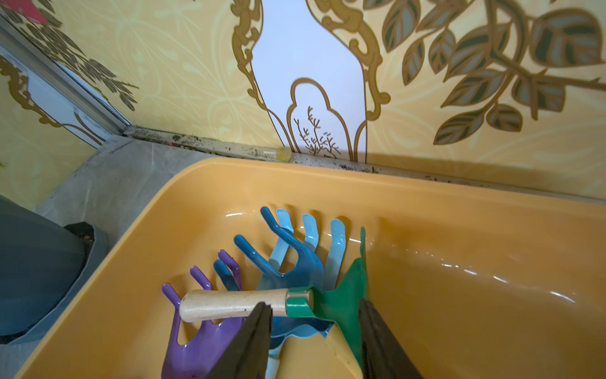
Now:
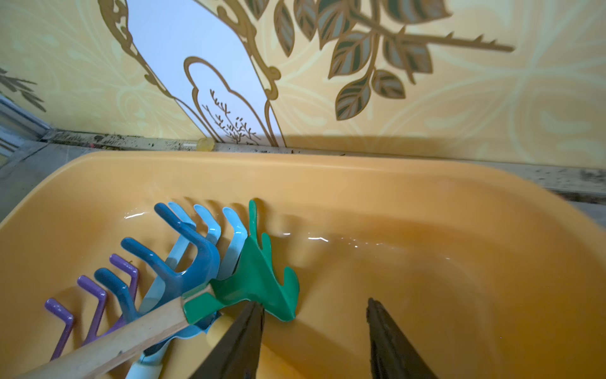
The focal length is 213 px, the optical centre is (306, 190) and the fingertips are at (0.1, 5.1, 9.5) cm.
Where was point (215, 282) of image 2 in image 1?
[315, 291]
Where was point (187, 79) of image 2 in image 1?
[290, 95]
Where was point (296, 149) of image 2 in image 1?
[377, 166]
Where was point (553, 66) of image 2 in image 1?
out of view
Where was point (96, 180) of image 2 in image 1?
[208, 181]
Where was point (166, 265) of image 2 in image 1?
[270, 265]
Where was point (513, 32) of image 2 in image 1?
out of view
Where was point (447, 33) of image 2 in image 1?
[593, 78]
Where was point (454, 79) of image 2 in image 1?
[585, 119]
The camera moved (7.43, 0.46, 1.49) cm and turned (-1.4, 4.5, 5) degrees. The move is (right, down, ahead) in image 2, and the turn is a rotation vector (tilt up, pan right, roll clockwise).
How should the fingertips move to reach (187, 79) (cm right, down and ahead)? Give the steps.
Same point in image 1: (290, 95)
Lens distortion: small
With the camera's turn undone = (290, 95) rotated by (1.4, -4.5, -5) degrees = (264, 90)
Disparity in x = 264 - 187 = 77 px
Pixels from centre = 264 - 306 = -42 px
Depth = (focal length * move right - pixels from centre * move ahead) / disparity = (213 * 7.43 - (-42) * 1.49) / 77 = (1582.59 - (-62.58)) / 77 = 1645.17 / 77 = 21.4 cm
Right of the camera ~ -12.0 cm
Down from the camera ~ -10.4 cm
From the fingertips = (right, down, depth) - fingertips = (-12.0, -10.4, 21.4) - (0.1, 5.1, 9.5) = (-12.1, -15.5, 11.9) cm
Would closing now pinch that exact spot? no
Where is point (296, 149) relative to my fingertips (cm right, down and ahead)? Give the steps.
Same point in image 1: (377, 166)
Lens distortion: small
With the camera's turn undone = (377, 166) rotated by (1.4, -4.5, -5) degrees = (357, 156)
Disparity in x = 357 - 296 = 61 px
Pixels from centre = 357 - 306 = 51 px
Depth = (focal length * move right - pixels from centre * move ahead) / disparity = (213 * 7.43 - 51 * 1.49) / 61 = (1582.59 - 75.99) / 61 = 1506.6 / 61 = 24.7 cm
Right of the camera ~ -1.1 cm
Down from the camera ~ -4.4 cm
From the fingertips = (right, down, depth) - fingertips = (-1.1, -4.4, 24.7) - (0.1, 5.1, 9.5) = (-1.2, -9.5, 15.2) cm
Would closing now pinch that exact spot? no
